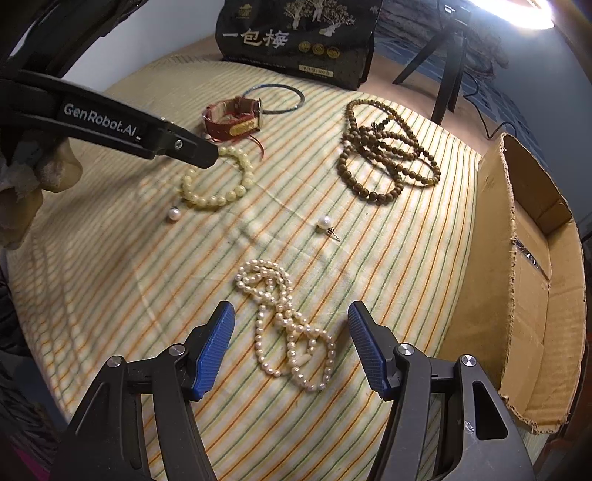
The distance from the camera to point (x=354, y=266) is 13.8 cm.
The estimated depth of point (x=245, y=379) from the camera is 10.8 cm.
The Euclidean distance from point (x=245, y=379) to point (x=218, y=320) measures 4.3 cm.
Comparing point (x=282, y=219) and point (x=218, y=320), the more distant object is point (x=282, y=219).
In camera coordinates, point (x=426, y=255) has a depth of 14.3 cm.
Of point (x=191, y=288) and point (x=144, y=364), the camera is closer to point (x=144, y=364).
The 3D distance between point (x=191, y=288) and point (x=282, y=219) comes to 7.3 cm.
